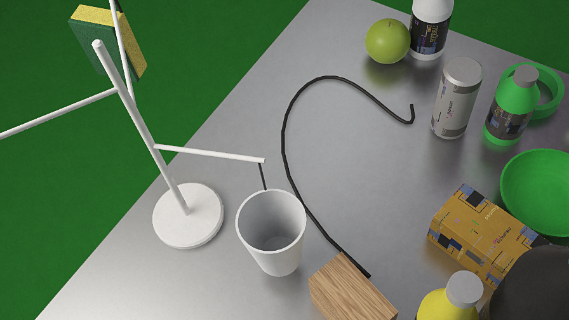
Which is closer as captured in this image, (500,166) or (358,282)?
(358,282)

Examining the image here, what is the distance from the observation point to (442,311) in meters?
0.531

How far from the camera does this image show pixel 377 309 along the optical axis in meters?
0.635

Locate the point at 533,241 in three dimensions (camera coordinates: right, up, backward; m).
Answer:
(0.303, -0.100, -0.677)

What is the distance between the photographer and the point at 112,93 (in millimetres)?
553

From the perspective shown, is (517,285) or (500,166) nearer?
(517,285)

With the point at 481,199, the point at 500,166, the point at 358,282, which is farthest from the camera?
the point at 500,166

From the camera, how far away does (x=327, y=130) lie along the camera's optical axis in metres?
0.873

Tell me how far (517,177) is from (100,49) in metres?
0.588

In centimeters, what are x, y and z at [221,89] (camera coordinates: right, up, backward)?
(-24.5, 27.2, -215.1)

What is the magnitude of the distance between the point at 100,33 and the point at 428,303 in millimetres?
476

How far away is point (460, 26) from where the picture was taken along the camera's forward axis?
2214mm

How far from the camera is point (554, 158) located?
30.92 inches

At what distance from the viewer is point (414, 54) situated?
93.0 centimetres

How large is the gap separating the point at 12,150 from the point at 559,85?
1899 millimetres

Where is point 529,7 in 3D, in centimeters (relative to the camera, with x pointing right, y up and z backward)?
(98.5, 61.2, -223.5)

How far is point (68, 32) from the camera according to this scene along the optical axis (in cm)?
239.1

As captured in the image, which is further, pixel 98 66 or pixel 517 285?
pixel 98 66

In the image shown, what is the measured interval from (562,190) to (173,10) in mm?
1970

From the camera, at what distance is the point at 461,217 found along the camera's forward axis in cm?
70.2

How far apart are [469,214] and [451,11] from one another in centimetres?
33.3

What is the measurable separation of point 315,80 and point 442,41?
0.704ft

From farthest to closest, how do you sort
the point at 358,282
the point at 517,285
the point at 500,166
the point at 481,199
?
the point at 500,166
the point at 481,199
the point at 358,282
the point at 517,285
